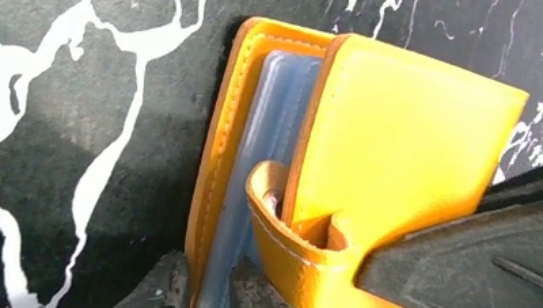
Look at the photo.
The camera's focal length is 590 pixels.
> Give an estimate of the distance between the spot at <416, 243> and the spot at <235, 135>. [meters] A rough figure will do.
0.06 meters
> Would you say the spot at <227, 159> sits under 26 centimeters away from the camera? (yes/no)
yes
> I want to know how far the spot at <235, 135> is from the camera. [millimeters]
142 millimeters
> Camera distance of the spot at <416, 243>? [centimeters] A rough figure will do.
16 centimeters
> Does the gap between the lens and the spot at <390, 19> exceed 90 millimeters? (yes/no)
yes
